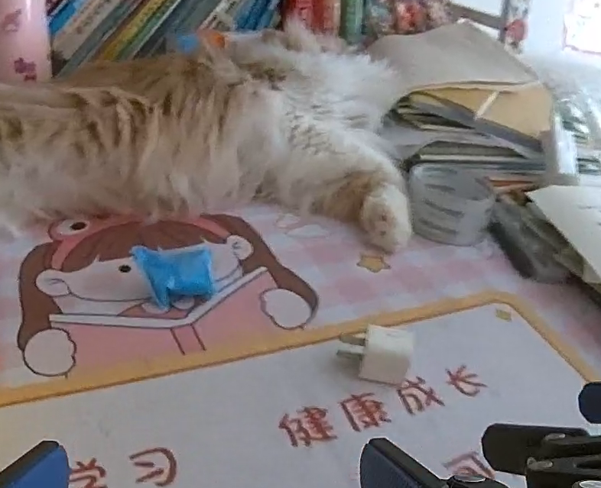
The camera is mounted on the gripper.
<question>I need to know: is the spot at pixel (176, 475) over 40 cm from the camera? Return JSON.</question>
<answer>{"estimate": false}</answer>
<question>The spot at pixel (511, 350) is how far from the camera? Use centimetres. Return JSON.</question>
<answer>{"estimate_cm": 37.6}</answer>
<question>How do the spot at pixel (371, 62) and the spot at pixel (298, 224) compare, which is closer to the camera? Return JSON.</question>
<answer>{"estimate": "spot at pixel (298, 224)"}</answer>
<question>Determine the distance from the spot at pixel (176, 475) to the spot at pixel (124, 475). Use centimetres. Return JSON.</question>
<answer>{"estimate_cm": 2.6}</answer>
